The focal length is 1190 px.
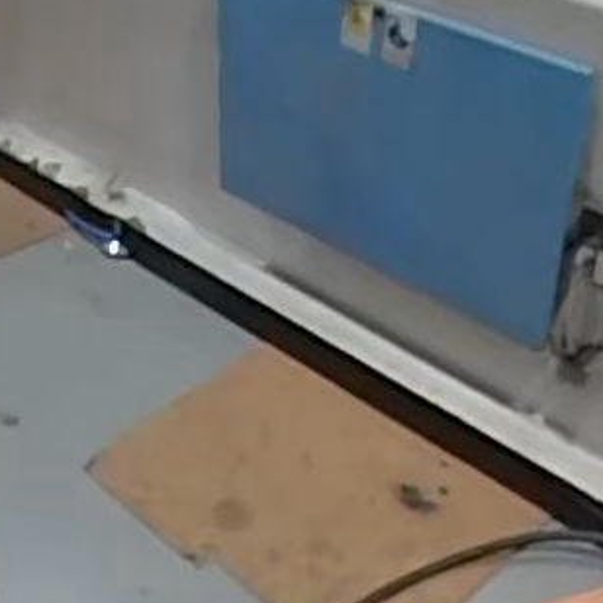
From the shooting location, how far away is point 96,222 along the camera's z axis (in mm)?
2103

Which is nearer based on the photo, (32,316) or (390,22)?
(390,22)

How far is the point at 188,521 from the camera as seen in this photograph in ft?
5.548

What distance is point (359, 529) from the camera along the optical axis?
66.45 inches

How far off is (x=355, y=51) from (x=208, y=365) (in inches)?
24.53

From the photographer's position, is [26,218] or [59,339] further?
[26,218]

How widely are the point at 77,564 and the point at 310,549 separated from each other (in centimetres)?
32.0

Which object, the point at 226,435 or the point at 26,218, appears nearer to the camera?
the point at 226,435

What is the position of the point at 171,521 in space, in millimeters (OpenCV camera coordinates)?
(-184, 309, 1693)

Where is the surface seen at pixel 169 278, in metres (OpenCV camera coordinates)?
(-0.225, -0.038, 2.018)

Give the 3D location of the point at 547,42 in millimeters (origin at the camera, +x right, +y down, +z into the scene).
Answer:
(283, -299, 1372)

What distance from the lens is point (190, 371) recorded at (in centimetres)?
193.3

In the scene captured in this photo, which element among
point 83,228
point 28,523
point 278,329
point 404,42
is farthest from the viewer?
point 83,228

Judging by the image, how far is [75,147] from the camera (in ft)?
7.480

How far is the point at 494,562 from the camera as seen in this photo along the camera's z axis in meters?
1.635

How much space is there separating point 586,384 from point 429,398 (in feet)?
0.766

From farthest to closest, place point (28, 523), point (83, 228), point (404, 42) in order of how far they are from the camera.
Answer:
1. point (83, 228)
2. point (28, 523)
3. point (404, 42)

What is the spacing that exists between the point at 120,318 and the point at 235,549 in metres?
0.476

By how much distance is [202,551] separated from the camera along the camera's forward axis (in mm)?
1674

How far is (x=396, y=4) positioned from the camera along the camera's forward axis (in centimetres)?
149.3

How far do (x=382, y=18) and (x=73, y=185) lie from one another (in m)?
0.830

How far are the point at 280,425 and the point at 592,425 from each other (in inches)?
17.14

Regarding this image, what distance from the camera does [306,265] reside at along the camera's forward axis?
1928 mm
